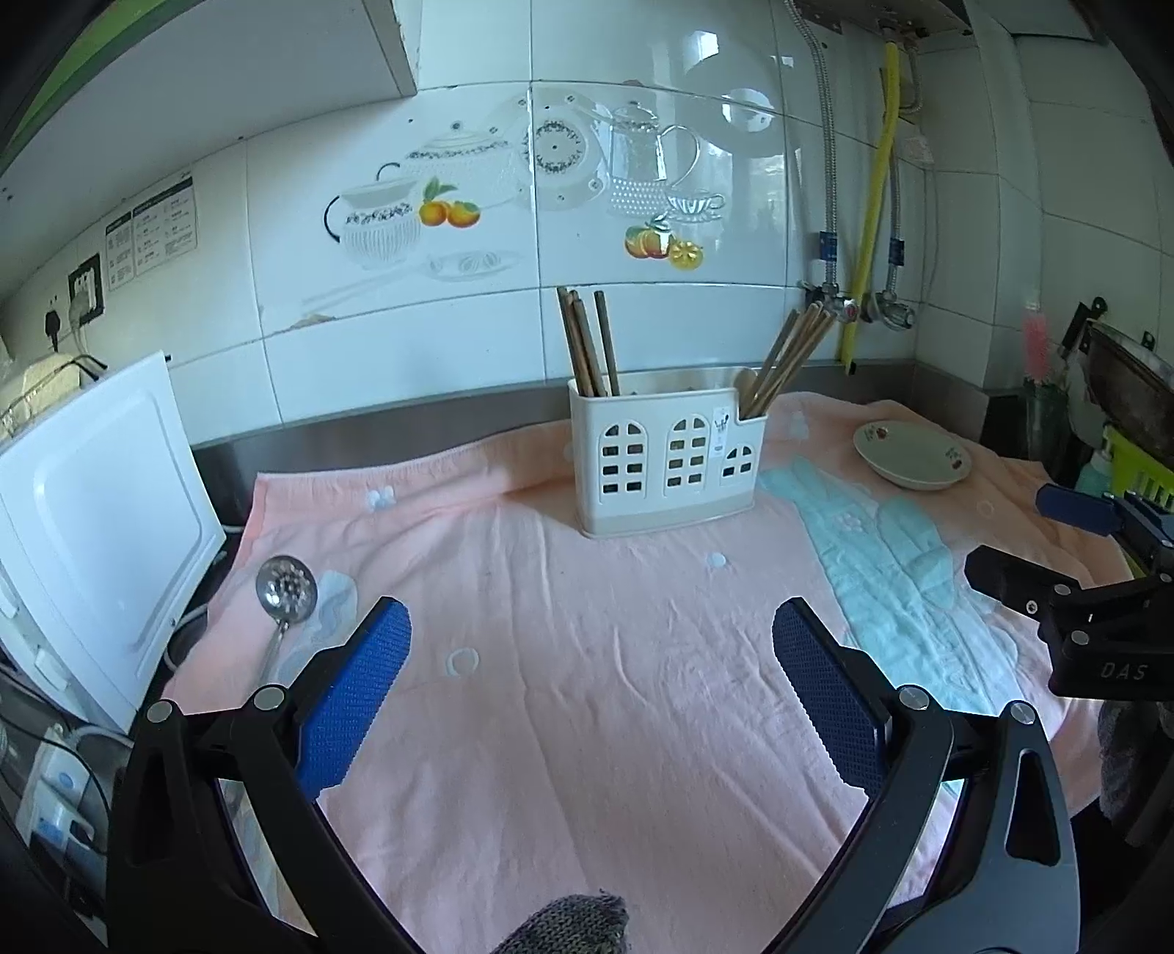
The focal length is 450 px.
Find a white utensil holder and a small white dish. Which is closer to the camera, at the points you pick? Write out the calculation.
White utensil holder: pixel (666, 455), depth ~ 40.9 cm
Small white dish: pixel (910, 455), depth ~ 53.8 cm
Comparison: 40.9 < 53.8
Answer: white utensil holder
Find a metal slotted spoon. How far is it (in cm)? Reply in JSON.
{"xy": [287, 591], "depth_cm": 32.8}
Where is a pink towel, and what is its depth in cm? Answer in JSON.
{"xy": [629, 743], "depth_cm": 24.5}
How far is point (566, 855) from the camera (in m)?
0.179
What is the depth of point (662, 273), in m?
0.492
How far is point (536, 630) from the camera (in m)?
0.333
